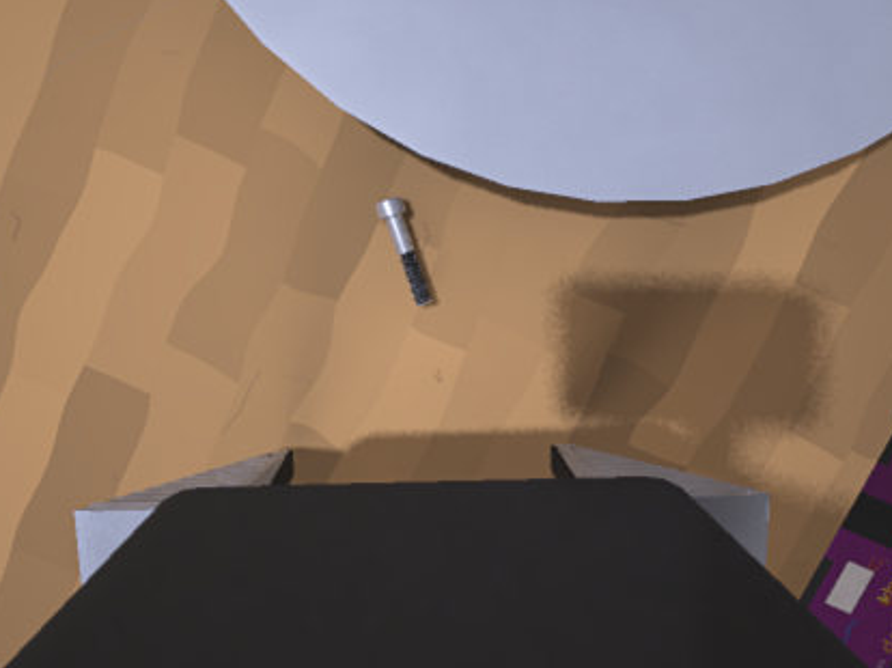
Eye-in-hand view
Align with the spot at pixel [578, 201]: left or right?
right

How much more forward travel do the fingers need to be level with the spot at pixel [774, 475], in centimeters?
about 0.9 centimeters

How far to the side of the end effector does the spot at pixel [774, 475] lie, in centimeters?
right by 10.6 centimeters

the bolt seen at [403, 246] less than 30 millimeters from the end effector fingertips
no

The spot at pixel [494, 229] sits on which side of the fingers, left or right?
right

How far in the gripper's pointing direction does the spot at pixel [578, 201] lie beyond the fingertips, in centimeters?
about 0.7 centimeters

